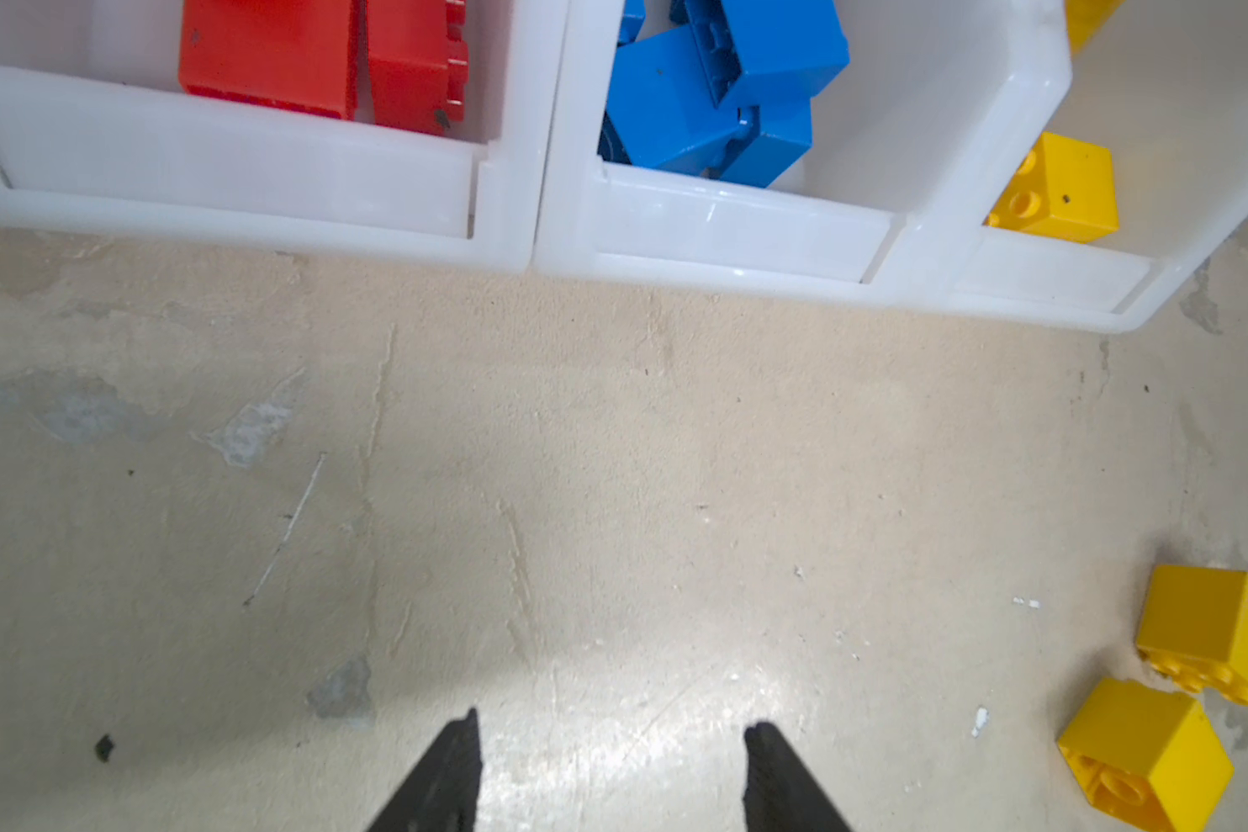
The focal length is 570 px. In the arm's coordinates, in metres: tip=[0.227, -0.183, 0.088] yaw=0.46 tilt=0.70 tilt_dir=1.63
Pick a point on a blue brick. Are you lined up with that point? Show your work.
Blue brick: at (763, 18)
Where the gripper would land if it went straight down: (524, 664)
Gap right in the picture ≈ 0.051 m
Gap up in the picture ≈ 0.166 m
Picture right, in the arm's axes = (cos(yaw), sin(yaw)) = (cos(0.46), sin(0.46)) = (0.896, 0.444)
Picture up, in the arm's axes = (-sin(yaw), cos(yaw)) = (-0.444, 0.896)
Move = gap right · picture right + gap up · picture up = 0.051 · (0.896, 0.444) + 0.166 · (-0.444, 0.896) = (-0.028, 0.171) m
Goal = tip + move = (0.227, -0.183) + (-0.028, 0.171) = (0.199, -0.012) m
Length of the move = √((-0.028)² + 0.171²) = 0.173 m
Lined up (within 0.02 m)? 0.173 ≥ 0.02, so no
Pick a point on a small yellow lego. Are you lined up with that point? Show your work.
Small yellow lego: at (1144, 750)
Where the gripper would land if it went straight down: (524, 664)
Gap right in the picture ≈ 0.223 m
Gap up in the picture ≈ -0.038 m
Picture right, in the arm's axes = (cos(yaw), sin(yaw)) = (cos(0.46), sin(0.46)) = (0.896, 0.444)
Picture up, in the arm's axes = (-sin(yaw), cos(yaw)) = (-0.444, 0.896)
Move = gap right · picture right + gap up · picture up = 0.223 · (0.896, 0.444) + (-0.038) · (-0.444, 0.896) = (0.217, 0.065) m
Goal = tip + move = (0.227, -0.183) + (0.217, 0.065) = (0.444, -0.118) m
Length of the move = √(0.217² + 0.065²) = 0.227 m
Lined up (within 0.02 m)? 0.227 ≥ 0.02, so no
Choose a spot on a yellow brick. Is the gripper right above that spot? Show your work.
Yellow brick: at (1060, 204)
Where the gripper would land if it went straight down: (524, 664)
Gap right in the picture ≈ 0.189 m
Gap up in the picture ≈ 0.149 m
Picture right, in the arm's axes = (cos(yaw), sin(yaw)) = (cos(0.46), sin(0.46)) = (0.896, 0.444)
Picture up, in the arm's axes = (-sin(yaw), cos(yaw)) = (-0.444, 0.896)
Move = gap right · picture right + gap up · picture up = 0.189 · (0.896, 0.444) + 0.149 · (-0.444, 0.896) = (0.103, 0.217) m
Goal = tip + move = (0.227, -0.183) + (0.103, 0.217) = (0.330, 0.034) m
Length of the move = √(0.103² + 0.217²) = 0.240 m
Lined up (within 0.02 m)? 0.240 ≥ 0.02, so no
